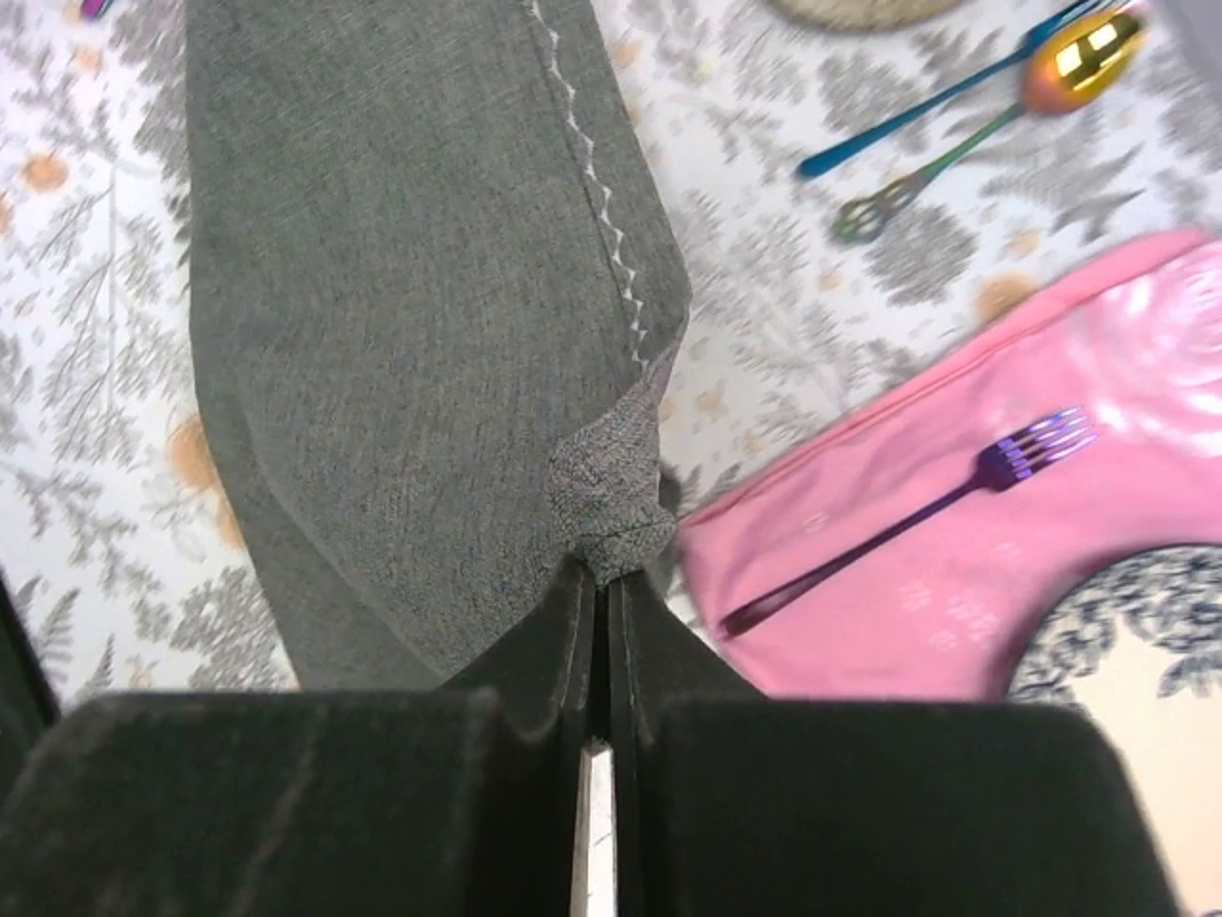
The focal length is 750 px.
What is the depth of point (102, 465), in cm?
37.0
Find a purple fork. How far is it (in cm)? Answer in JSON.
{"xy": [1054, 438], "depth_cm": 38.7}
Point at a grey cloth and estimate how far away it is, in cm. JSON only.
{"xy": [440, 281], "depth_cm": 30.3}
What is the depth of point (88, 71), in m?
0.398
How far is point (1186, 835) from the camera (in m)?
0.363
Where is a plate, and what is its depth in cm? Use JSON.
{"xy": [1127, 654], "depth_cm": 37.3}
